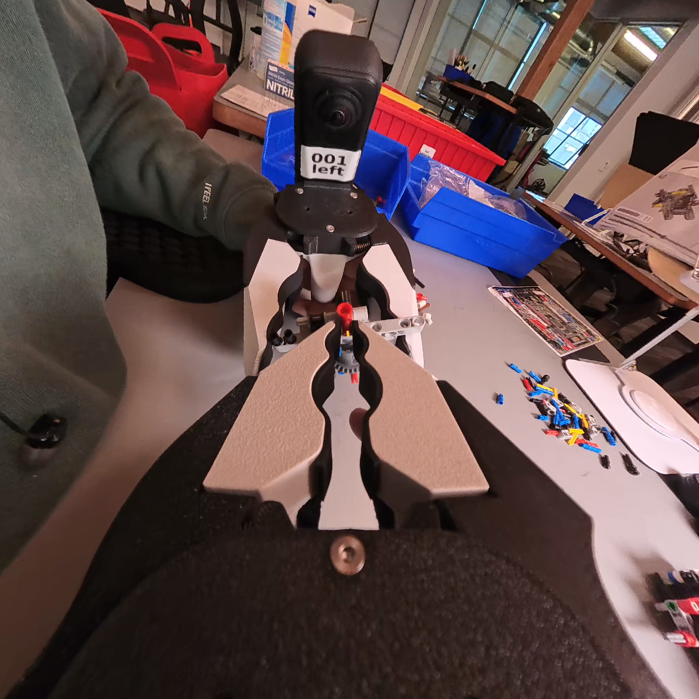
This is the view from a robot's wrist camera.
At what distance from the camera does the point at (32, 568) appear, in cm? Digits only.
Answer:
12.8
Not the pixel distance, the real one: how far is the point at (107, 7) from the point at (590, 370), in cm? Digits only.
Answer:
145.7
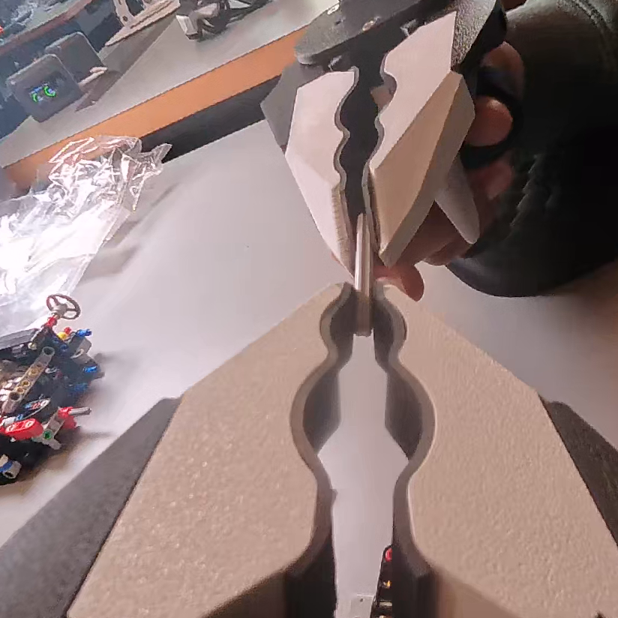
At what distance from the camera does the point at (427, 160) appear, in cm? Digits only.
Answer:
16.5
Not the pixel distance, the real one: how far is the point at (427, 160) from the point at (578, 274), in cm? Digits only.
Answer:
15.8
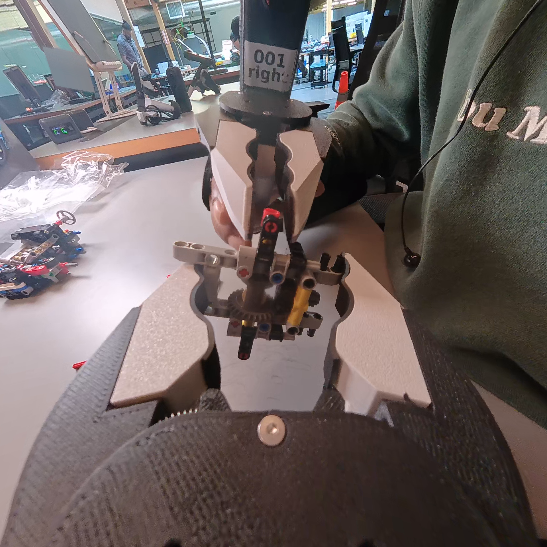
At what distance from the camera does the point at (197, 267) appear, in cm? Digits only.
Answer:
11.6
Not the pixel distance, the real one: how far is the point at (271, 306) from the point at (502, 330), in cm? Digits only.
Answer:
13.4
